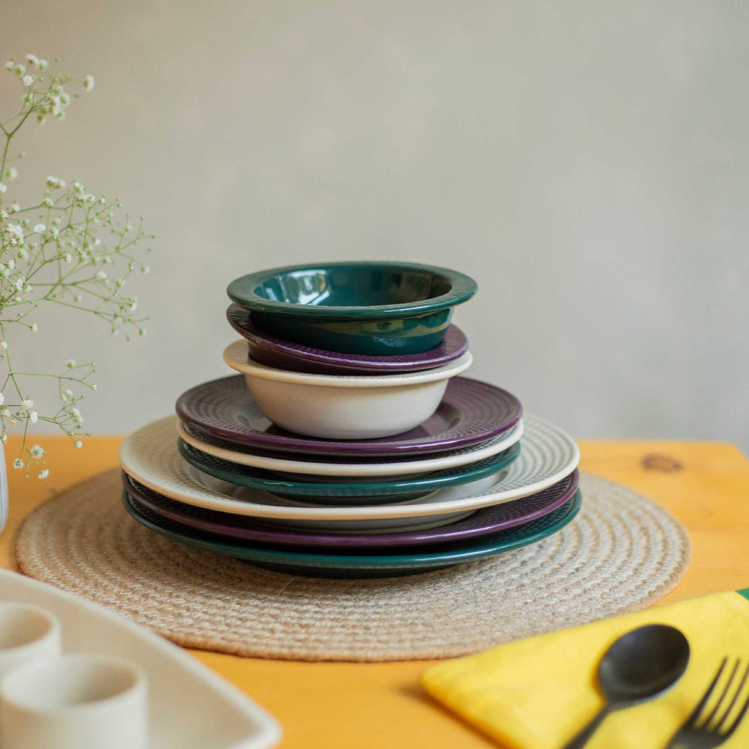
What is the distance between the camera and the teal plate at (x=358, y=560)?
0.695m.

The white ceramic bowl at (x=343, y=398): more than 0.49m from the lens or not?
Yes.

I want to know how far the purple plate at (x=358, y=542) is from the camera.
0.695m.

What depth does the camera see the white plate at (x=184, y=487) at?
0.738m.

